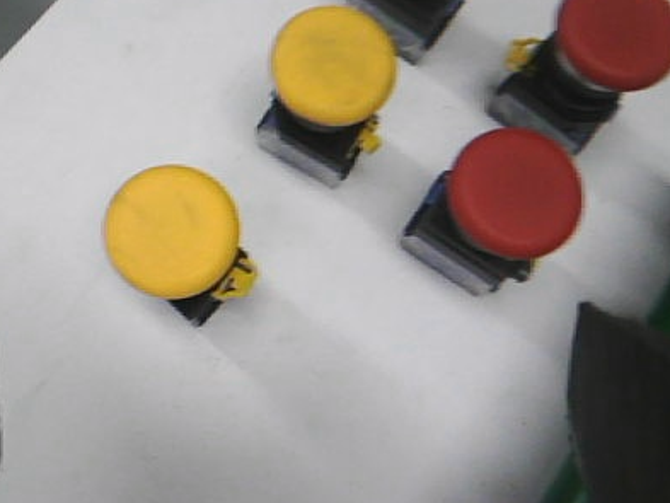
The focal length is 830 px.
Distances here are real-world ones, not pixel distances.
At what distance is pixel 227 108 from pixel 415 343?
0.112 m

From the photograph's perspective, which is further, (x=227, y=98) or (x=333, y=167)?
(x=227, y=98)

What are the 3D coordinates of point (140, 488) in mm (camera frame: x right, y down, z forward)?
(-66, 79, 287)

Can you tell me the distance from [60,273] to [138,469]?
74 millimetres

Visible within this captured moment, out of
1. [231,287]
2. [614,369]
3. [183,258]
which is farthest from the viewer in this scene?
[231,287]

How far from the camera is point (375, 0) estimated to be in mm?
298

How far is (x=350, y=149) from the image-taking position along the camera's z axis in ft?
0.916

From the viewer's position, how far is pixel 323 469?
0.293m

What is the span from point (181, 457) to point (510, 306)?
5.04 inches

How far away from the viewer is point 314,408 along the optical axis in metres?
0.297

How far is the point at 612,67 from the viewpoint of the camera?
0.828 ft

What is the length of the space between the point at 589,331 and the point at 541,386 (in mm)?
207

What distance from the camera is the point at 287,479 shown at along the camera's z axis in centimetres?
29.1

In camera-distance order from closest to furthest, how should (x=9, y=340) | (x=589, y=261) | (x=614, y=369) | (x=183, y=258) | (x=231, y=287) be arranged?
(x=614, y=369) < (x=183, y=258) < (x=231, y=287) < (x=9, y=340) < (x=589, y=261)

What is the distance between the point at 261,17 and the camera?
325 millimetres

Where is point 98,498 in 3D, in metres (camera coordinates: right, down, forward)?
(-0.080, 0.082, 0.285)

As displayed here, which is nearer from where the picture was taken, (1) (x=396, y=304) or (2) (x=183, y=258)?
(2) (x=183, y=258)

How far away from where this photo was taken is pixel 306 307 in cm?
30.3

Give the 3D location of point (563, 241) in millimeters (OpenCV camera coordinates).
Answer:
(64, -3, 241)

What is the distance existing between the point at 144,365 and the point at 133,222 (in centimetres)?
8.2

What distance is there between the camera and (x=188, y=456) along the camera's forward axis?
29.0 centimetres

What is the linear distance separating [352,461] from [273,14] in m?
0.171

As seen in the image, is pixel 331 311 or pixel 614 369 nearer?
pixel 614 369
